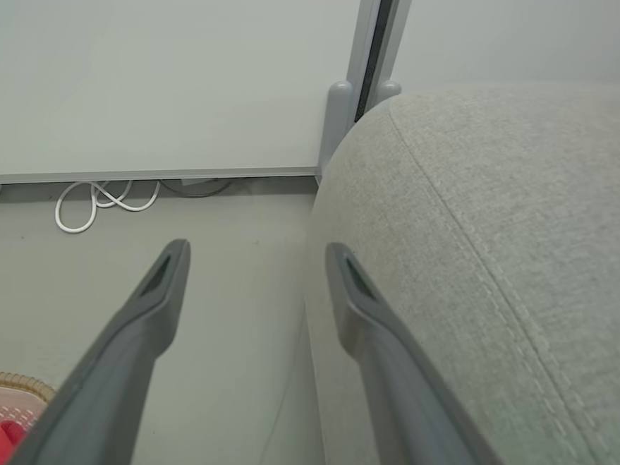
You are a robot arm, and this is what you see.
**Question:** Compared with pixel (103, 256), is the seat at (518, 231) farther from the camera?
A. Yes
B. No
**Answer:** B. No

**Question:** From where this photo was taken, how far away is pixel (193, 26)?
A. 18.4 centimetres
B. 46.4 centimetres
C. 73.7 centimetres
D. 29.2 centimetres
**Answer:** B. 46.4 centimetres

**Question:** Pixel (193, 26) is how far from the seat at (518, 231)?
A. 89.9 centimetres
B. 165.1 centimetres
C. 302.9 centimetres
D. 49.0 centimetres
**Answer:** D. 49.0 centimetres

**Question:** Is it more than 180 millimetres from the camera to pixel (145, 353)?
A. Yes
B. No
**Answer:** B. No

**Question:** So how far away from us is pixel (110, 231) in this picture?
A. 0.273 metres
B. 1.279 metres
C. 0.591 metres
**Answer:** C. 0.591 metres

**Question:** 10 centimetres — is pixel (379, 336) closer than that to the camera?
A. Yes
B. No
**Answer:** A. Yes

